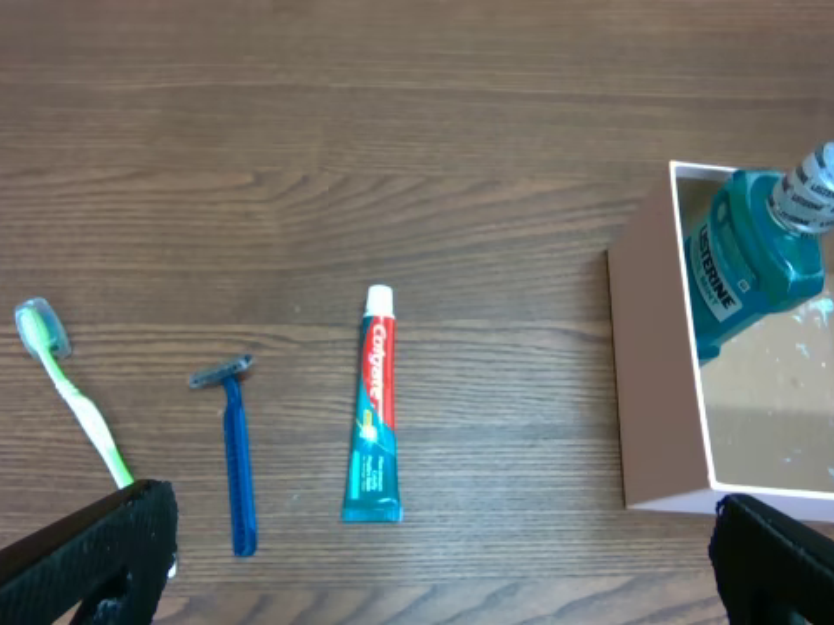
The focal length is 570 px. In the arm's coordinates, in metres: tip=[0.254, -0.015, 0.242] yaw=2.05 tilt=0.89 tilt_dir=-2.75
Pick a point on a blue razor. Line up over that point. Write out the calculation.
Blue razor: at (225, 374)
Where the gripper would land: (392, 552)
Offset right in the picture ≈ -0.108 m
Offset up in the picture ≈ 0.100 m
Picture right, in the arm's axes = (cos(yaw), sin(yaw)) = (cos(2.05), sin(2.05)) = (-0.461, 0.887)
Picture up, in the arm's axes = (-sin(yaw), cos(yaw)) = (-0.887, -0.461)
Move = offset right × picture right + offset up × picture up = -0.108 × (-0.461, 0.887) + 0.100 × (-0.887, -0.461) = (-0.039, -0.142) m
Target = tip + move = (0.254, -0.015) + (-0.039, -0.142) = (0.215, -0.157) m
Length of the move = √((-0.039)² + (-0.142)²) = 0.147 m
Lined up already (within 0.02 m)? 0.147 ≥ 0.02, so no
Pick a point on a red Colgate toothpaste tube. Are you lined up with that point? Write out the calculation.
Red Colgate toothpaste tube: at (372, 502)
Where the gripper would land: (392, 552)
Offset right in the picture ≈ -0.012 m
Offset up in the picture ≈ 0.027 m
Picture right, in the arm's axes = (cos(yaw), sin(yaw)) = (cos(2.05), sin(2.05)) = (-0.461, 0.887)
Picture up, in the arm's axes = (-sin(yaw), cos(yaw)) = (-0.887, -0.461)
Move = offset right × picture right + offset up × picture up = -0.012 × (-0.461, 0.887) + 0.027 × (-0.887, -0.461) = (-0.018, -0.023) m
Target = tip + move = (0.254, -0.015) + (-0.018, -0.023) = (0.236, -0.038) m
Length of the move = √((-0.018)² + (-0.023)²) = 0.029 m
Lined up (within 0.02 m)? 0.029 ≥ 0.02, so no
